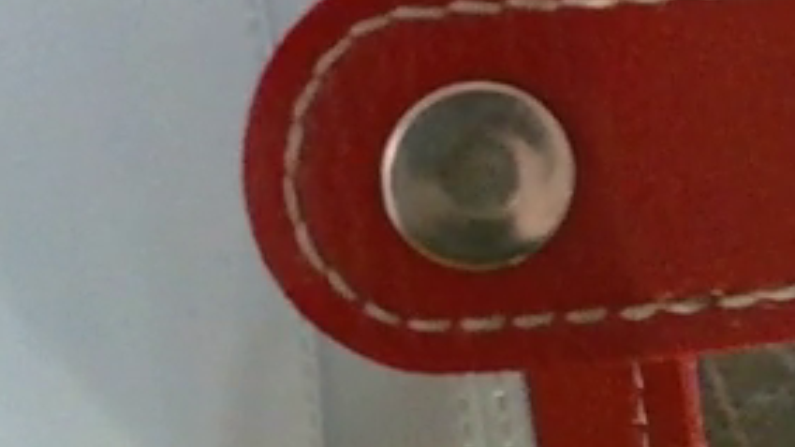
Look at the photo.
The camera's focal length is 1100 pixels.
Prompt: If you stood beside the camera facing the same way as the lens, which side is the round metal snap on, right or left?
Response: right

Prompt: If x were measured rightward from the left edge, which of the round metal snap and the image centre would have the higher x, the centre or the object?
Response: the object

